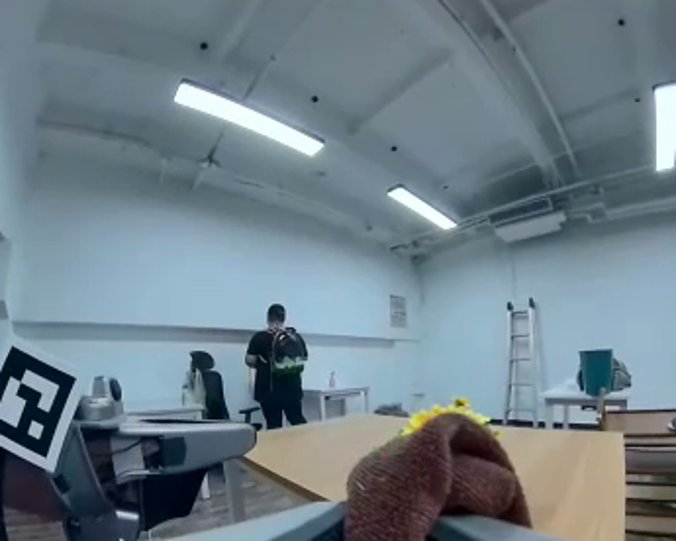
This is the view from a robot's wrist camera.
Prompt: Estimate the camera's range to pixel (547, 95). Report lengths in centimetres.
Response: The depth is 257.4 centimetres.

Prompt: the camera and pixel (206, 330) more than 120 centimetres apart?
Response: Yes.

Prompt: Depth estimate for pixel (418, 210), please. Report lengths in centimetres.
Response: Pixel (418, 210) sits about 352.7 centimetres away.

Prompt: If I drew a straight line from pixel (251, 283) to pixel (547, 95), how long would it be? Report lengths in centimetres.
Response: Somewhere around 382.3 centimetres.

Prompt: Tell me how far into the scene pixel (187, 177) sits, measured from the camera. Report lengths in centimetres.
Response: Pixel (187, 177) sits about 325.2 centimetres away.

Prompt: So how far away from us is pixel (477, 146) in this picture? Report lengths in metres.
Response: Roughly 3.348 metres.

